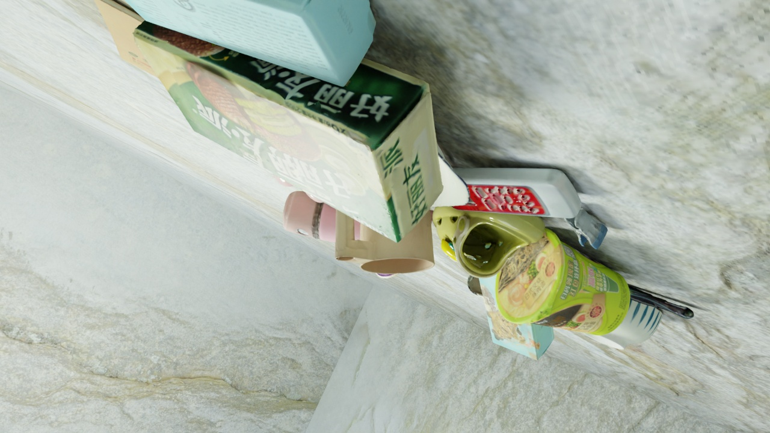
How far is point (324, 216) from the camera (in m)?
0.722
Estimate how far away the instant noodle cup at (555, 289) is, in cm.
63.6
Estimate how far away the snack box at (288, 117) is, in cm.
41.8
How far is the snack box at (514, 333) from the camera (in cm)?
75.4
